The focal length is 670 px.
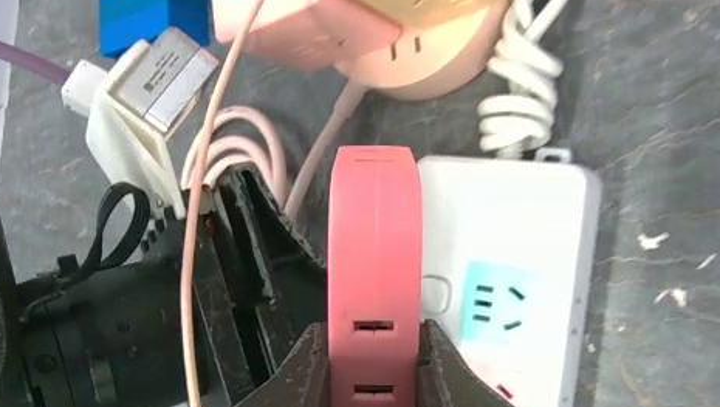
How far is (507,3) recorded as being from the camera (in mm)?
285

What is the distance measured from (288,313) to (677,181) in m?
0.165

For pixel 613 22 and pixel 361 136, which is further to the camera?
pixel 361 136

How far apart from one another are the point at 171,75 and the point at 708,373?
0.785 ft

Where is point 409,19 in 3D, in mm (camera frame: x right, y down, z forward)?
(21, -76, 286)

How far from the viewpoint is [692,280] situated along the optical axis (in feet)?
0.860

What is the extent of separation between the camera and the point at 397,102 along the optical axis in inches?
13.56

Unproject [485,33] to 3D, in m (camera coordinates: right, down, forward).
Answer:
(0.054, -0.072, 0.290)

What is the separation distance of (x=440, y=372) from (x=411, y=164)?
0.041 m

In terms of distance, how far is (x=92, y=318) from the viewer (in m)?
0.222

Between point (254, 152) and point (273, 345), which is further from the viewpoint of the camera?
point (254, 152)

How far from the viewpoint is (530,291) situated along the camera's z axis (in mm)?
268

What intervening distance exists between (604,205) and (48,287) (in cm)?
21.9

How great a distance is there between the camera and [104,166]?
0.273 m

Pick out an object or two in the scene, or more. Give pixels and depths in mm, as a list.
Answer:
- flat red plug [373, 242]: 121 mm

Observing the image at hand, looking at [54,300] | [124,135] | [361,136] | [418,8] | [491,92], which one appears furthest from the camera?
[361,136]

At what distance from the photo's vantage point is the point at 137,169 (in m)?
0.263

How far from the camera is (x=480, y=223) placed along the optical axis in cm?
28.2
